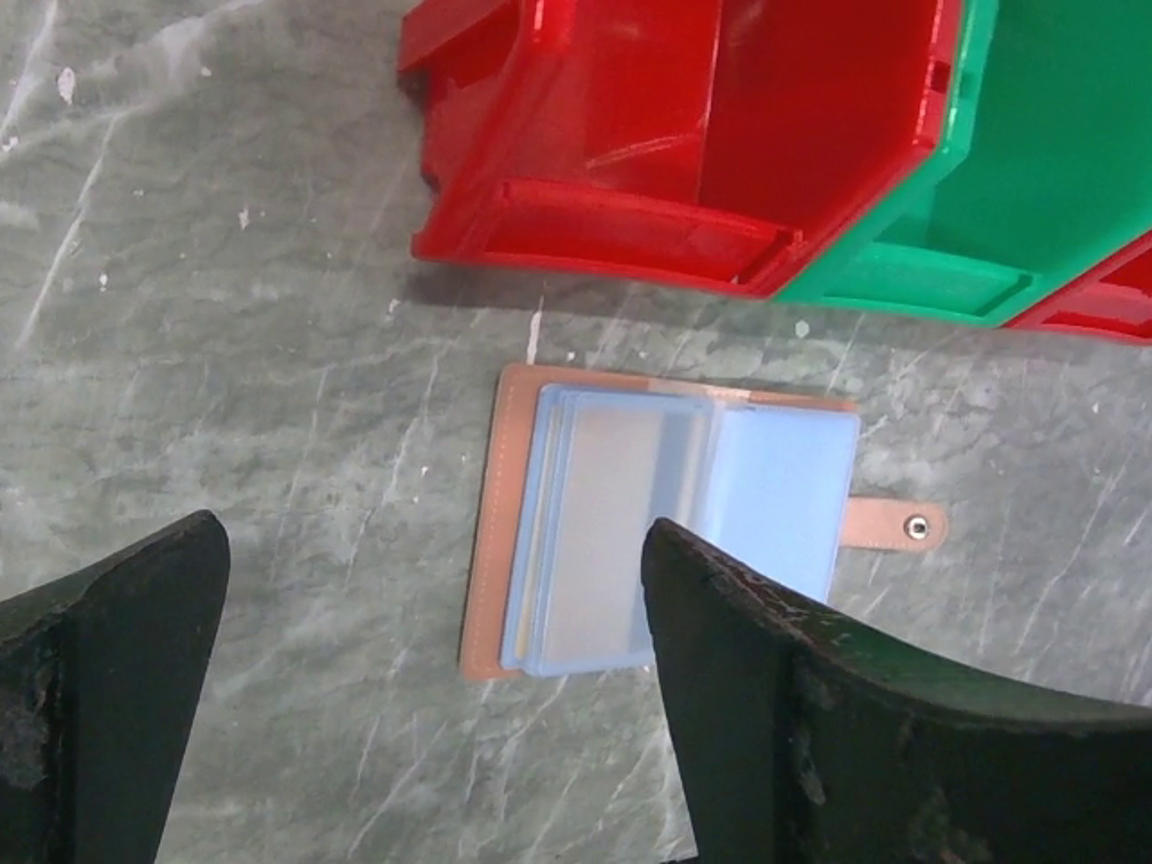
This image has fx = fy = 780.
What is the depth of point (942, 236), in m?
0.304
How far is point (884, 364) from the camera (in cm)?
32.0
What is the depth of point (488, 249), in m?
0.197
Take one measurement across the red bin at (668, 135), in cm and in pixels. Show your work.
Actual size ≈ 12.9 cm
Opposite edges: (423, 148), (933, 148)
Size in the image = 933 - 423 = 510 px
